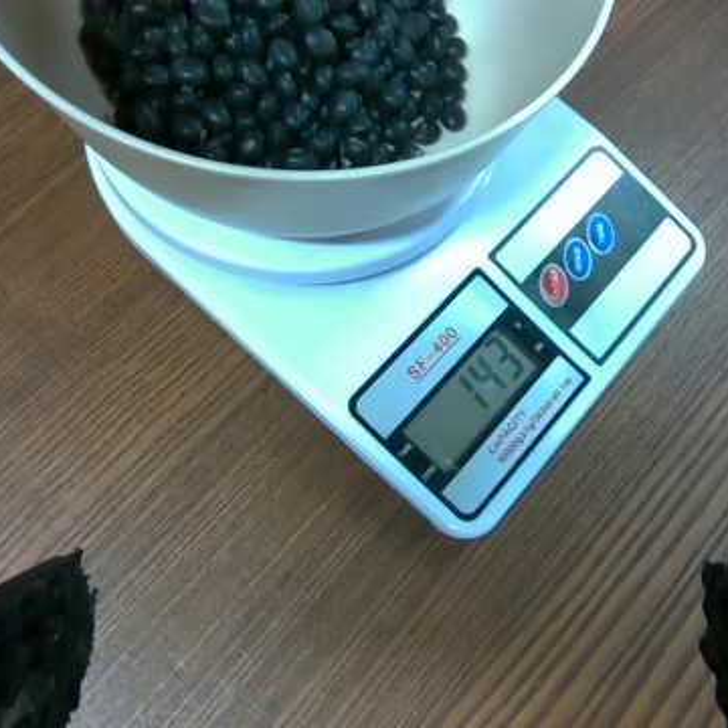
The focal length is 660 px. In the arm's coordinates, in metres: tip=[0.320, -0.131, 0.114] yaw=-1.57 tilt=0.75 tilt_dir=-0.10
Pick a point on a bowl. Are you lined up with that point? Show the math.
Bowl: at (528, 37)
Spot straight below the gripper: (371, 575)
Offset right in the picture ≈ 0.041 m
Offset up in the picture ≈ 0.163 m
Picture right, in the arm's axes = (cos(yaw), sin(yaw)) = (cos(-1.57), sin(-1.57)) = (0.001, -1.000)
Picture up, in the arm's axes = (-sin(yaw), cos(yaw)) = (1.000, 0.001)
Move = offset right × picture right + offset up × picture up = 0.041 × (0.001, -1.000) + 0.163 × (1.000, 0.001) = (0.163, -0.041) m
Target = tip + move = (0.320, -0.131) + (0.163, -0.041) = (0.483, -0.172) m
Length of the move = √(0.163² + (-0.041)²) = 0.168 m
Lined up (within 0.02 m)? 0.168 ≥ 0.02, so no
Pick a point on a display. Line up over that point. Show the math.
Display: at (494, 375)
Spot straight below the gripper: (371, 575)
Offset right in the picture ≈ 0.039 m
Offset up in the picture ≈ 0.066 m
Picture right, in the arm's axes = (cos(yaw), sin(yaw)) = (cos(-1.57), sin(-1.57)) = (0.001, -1.000)
Picture up, in the arm's axes = (-sin(yaw), cos(yaw)) = (1.000, 0.001)
Move = offset right × picture right + offset up × picture up = 0.039 × (0.001, -1.000) + 0.066 × (1.000, 0.001) = (0.066, -0.039) m
Target = tip + move = (0.320, -0.131) + (0.066, -0.039) = (0.386, -0.170) m
Length of the move = √(0.066² + (-0.039)²) = 0.077 m
Already lined up (within 0.02 m)? 0.077 ≥ 0.02, so no
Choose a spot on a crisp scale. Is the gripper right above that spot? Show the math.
Crisp scale: at (453, 326)
Spot straight below the gripper: (371, 575)
Offset right in the picture ≈ 0.024 m
Offset up in the picture ≈ 0.081 m
Picture right, in the arm's axes = (cos(yaw), sin(yaw)) = (cos(-1.57), sin(-1.57)) = (0.001, -1.000)
Picture up, in the arm's axes = (-sin(yaw), cos(yaw)) = (1.000, 0.001)
Move = offset right × picture right + offset up × picture up = 0.024 × (0.001, -1.000) + 0.081 × (1.000, 0.001) = (0.081, -0.024) m
Target = tip + move = (0.320, -0.131) + (0.081, -0.024) = (0.401, -0.155) m
Length of the move = √(0.081² + (-0.024)²) = 0.084 m
Lined up (within 0.02 m)? 0.084 ≥ 0.02, so no
